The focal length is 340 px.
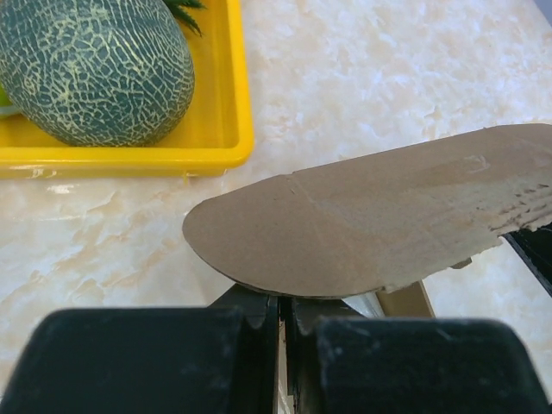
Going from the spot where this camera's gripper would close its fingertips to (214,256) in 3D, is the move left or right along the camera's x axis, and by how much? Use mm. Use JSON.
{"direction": "left", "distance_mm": 20}

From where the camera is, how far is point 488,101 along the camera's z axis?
16.22 inches

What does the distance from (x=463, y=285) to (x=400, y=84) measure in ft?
0.749

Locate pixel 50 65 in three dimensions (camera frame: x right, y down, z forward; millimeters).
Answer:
(-123, -76, 178)

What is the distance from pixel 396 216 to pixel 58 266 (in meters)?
0.248

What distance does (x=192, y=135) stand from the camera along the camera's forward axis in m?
0.300

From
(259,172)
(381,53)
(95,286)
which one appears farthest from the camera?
(381,53)

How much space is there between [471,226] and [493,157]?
4.5cm

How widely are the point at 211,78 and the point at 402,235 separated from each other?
0.917ft

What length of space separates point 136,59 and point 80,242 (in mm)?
146

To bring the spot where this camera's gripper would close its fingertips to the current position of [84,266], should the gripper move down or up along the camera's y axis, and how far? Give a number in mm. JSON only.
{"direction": "down", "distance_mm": 25}

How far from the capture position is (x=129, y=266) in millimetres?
257

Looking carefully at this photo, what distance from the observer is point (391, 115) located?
1.203 ft

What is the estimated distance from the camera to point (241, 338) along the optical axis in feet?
0.131

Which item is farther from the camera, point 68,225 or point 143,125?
point 68,225

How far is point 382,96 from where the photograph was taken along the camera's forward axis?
373mm

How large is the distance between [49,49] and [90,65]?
20 millimetres

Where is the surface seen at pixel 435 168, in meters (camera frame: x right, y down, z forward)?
(0.058, -0.014, 0.124)

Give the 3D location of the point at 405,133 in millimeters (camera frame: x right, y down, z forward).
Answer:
(136, -81, 364)

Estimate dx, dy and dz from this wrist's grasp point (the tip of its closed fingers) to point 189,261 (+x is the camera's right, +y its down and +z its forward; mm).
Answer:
(-74, 24, 120)

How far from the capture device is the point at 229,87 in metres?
0.275

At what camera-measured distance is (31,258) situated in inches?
9.57

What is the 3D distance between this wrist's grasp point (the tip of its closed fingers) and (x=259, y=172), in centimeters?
16.8

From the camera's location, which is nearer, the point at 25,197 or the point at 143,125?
the point at 143,125

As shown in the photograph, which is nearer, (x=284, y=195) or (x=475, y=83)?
(x=284, y=195)

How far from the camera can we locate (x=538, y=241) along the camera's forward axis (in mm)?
150

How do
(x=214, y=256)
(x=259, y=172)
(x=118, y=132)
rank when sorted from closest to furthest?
(x=214, y=256) → (x=118, y=132) → (x=259, y=172)
